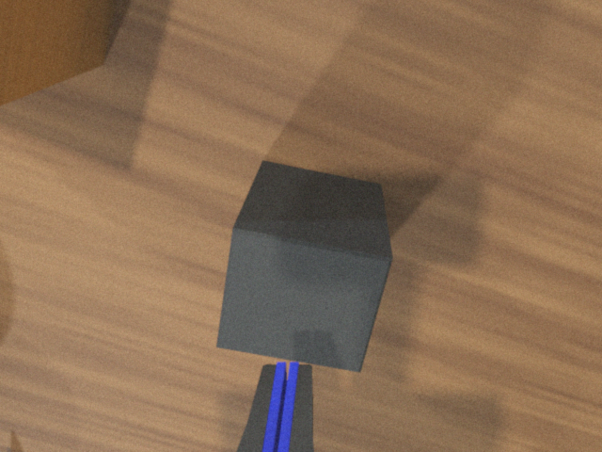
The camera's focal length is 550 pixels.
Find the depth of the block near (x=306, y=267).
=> About 125 millimetres.
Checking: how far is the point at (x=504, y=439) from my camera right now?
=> About 207 millimetres.
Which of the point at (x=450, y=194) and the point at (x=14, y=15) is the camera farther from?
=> The point at (x=450, y=194) lies farther out.
